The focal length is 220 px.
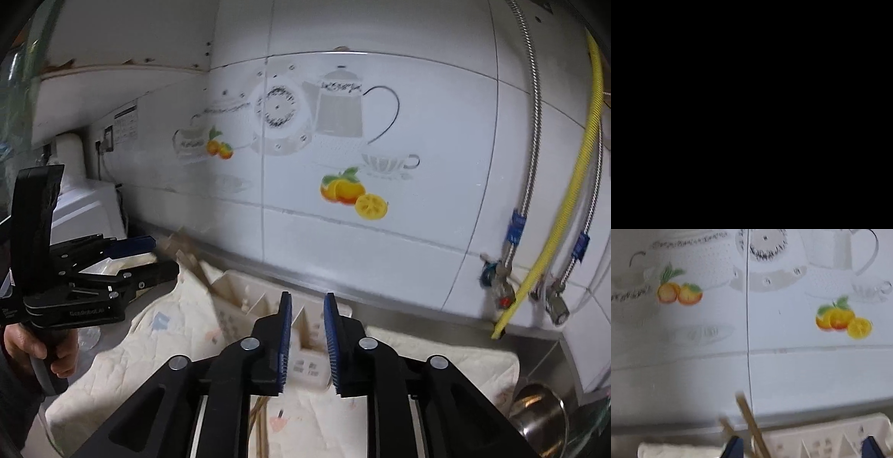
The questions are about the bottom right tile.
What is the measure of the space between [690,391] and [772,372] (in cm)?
13.2

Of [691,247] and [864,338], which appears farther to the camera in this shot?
[864,338]

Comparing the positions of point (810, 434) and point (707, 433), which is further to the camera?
point (707, 433)

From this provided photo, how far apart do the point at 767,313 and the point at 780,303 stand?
0.02m

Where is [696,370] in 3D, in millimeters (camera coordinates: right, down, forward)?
(-84, 38, 321)

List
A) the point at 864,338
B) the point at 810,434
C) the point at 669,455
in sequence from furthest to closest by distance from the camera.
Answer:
the point at 864,338 > the point at 669,455 > the point at 810,434

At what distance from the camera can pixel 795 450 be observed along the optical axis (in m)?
0.27

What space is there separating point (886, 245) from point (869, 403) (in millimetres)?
288

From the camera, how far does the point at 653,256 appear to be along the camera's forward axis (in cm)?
26.8

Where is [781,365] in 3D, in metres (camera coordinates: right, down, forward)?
(0.044, 0.034, 0.329)

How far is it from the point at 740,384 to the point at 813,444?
140 millimetres

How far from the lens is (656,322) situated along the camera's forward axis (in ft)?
0.97

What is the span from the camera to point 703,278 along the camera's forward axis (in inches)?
11.19

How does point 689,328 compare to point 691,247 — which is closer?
point 691,247

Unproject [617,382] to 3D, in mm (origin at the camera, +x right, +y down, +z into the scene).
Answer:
(-228, 51, 314)

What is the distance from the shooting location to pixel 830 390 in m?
0.35

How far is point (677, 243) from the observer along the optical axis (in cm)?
26.7

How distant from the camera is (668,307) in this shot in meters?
0.29

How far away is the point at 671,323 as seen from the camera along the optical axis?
298 millimetres

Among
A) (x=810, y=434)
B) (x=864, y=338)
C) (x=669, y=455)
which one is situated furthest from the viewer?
(x=864, y=338)

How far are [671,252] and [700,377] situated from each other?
0.19m

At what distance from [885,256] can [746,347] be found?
26.2 centimetres

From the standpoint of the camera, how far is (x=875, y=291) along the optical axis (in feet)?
0.99
